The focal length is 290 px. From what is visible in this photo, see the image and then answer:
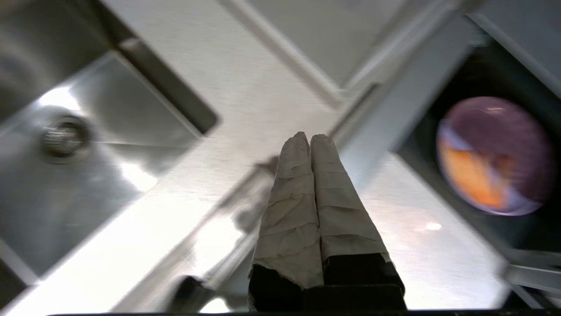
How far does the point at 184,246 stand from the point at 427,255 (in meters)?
0.414

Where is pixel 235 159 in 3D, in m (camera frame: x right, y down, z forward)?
(-0.077, -0.003, 0.494)

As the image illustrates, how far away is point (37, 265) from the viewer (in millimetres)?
647

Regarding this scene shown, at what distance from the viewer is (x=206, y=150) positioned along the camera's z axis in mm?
493

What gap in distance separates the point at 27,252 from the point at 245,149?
579 millimetres

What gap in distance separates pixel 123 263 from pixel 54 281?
99mm

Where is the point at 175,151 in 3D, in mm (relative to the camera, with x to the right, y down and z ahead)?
(-256, -23, 703)

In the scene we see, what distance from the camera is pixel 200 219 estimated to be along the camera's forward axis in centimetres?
47.0

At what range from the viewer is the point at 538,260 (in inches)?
16.46

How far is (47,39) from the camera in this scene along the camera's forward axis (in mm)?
603

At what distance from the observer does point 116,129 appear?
0.710 meters

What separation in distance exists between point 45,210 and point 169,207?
417mm

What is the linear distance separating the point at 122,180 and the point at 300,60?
1.658 feet

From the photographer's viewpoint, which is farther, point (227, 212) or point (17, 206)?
point (17, 206)

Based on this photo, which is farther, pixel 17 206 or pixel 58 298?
pixel 17 206

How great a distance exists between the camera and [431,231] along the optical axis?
0.506 m

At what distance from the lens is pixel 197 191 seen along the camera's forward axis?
18.79 inches

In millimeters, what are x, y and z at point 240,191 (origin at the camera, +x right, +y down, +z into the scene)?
(-67, 51, 488)

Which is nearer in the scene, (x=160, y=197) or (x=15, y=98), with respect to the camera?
(x=160, y=197)

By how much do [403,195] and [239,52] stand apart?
0.397 meters

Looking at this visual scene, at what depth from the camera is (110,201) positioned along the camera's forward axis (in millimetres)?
681
